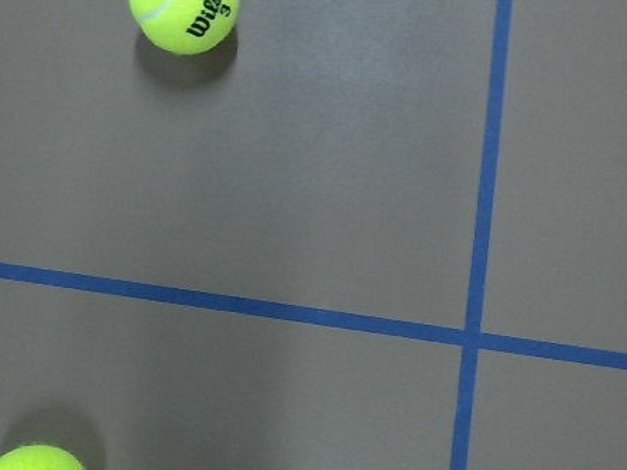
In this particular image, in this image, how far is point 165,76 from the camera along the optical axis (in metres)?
0.437

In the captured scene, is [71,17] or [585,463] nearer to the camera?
[585,463]

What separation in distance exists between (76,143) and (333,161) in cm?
17.2

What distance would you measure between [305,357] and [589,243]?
0.196m

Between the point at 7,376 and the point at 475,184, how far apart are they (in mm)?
326

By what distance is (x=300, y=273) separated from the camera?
1.381 feet

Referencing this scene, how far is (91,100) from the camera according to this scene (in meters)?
0.433

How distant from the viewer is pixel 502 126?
43.9 centimetres

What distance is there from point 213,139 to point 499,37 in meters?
0.204

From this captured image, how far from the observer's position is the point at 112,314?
1.357ft

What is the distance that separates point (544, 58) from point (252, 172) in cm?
21.1

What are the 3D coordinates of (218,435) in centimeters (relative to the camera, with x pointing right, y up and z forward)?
(-6.0, -12.6, 40.6)

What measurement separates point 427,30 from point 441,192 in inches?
4.42

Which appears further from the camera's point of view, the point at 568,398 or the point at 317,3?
the point at 317,3

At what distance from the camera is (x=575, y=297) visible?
42.4 centimetres

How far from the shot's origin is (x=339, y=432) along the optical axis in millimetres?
408

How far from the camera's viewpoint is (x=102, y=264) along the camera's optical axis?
0.418 metres

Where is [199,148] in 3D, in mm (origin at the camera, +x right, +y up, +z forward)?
(-76, 57, 430)

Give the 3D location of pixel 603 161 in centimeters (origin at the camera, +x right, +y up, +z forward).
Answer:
(18.9, 4.8, 43.7)

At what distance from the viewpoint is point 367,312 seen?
0.419 m
